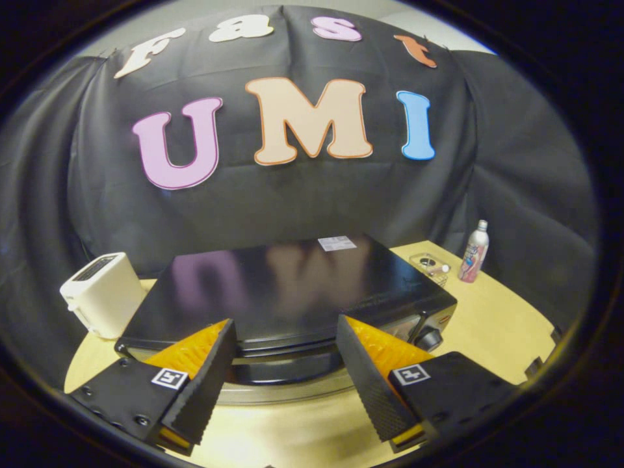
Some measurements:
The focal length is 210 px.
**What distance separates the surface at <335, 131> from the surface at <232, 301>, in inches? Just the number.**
22.2

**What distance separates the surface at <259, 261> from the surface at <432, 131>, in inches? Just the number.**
31.7

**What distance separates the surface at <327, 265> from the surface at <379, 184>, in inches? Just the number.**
19.9

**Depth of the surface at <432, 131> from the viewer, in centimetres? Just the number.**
61.9

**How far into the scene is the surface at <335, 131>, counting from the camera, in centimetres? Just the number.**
54.1

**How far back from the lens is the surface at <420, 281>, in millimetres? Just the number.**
204

